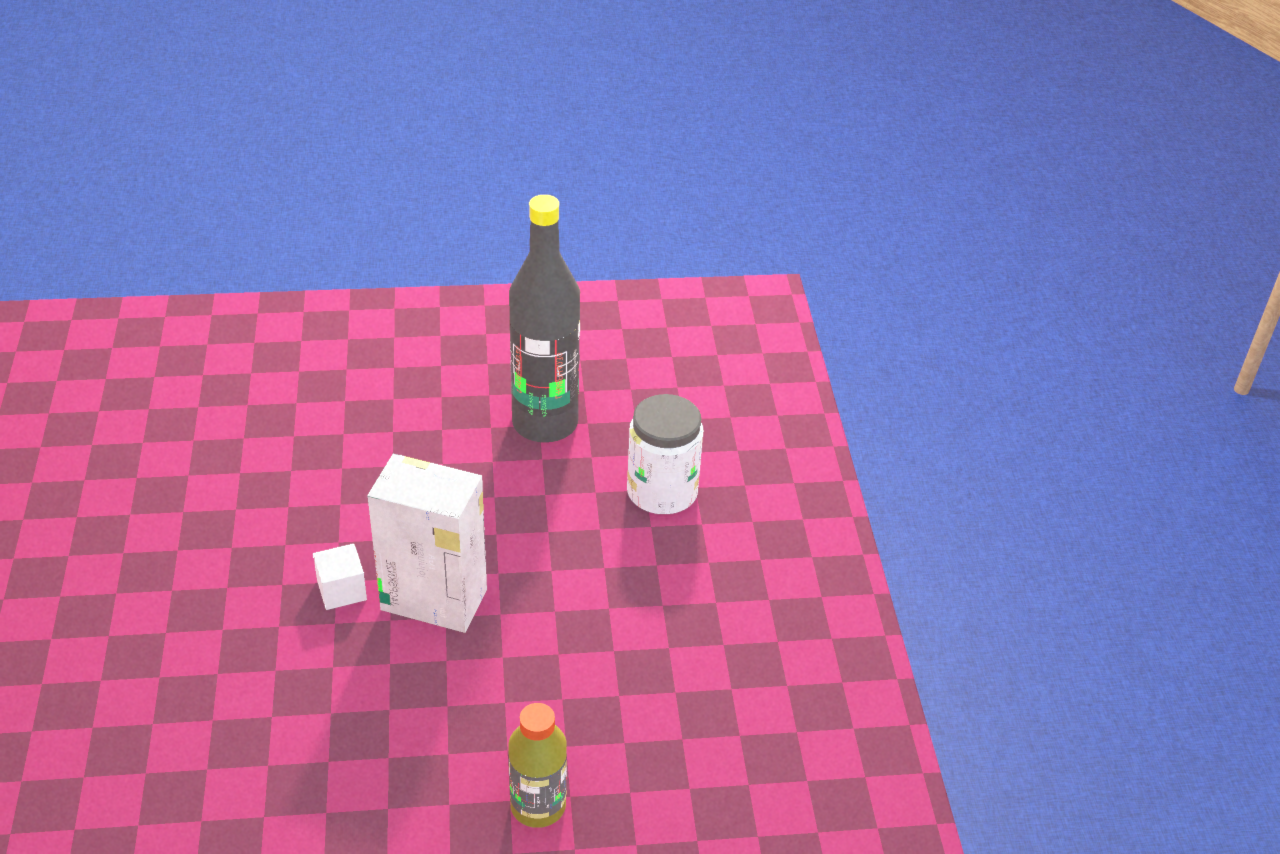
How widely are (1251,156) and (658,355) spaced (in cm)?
224.8

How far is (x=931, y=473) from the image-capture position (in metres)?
2.835

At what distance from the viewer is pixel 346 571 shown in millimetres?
1594

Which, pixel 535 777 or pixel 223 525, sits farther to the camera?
pixel 223 525

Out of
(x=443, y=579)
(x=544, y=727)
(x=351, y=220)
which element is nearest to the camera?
(x=544, y=727)

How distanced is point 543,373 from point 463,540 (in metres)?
0.279

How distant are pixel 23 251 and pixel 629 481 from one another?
1964 mm

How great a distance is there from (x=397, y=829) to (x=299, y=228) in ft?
6.792

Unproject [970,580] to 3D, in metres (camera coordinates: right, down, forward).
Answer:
(0.550, 0.255, 2.653)

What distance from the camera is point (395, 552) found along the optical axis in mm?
1543

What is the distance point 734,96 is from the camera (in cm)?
372.4

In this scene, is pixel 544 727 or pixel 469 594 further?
pixel 469 594

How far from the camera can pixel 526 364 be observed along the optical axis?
172.6 cm

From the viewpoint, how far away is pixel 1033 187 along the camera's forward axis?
11.477ft

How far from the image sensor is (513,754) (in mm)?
1381

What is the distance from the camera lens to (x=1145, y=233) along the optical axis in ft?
11.118

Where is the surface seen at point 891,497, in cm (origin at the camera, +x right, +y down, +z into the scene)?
(44.0, 12.3, 278.7)
